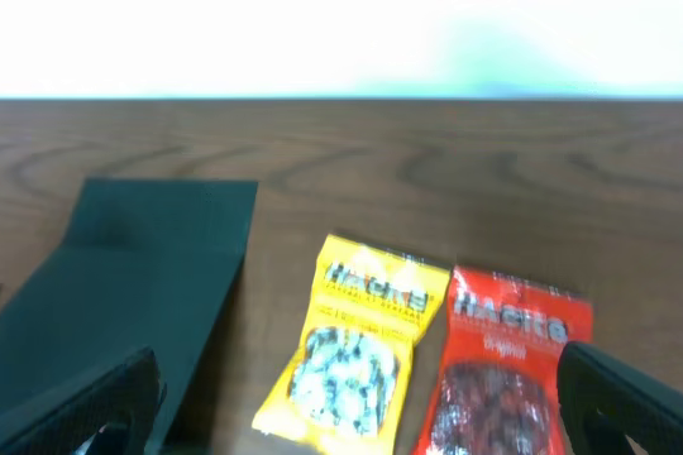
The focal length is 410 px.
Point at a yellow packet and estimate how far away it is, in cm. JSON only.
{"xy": [332, 408], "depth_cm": 31.5}
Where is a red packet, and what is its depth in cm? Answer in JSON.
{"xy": [514, 317], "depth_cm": 32.9}
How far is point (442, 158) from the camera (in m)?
0.417
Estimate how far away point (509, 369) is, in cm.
30.6
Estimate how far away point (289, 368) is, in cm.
33.0
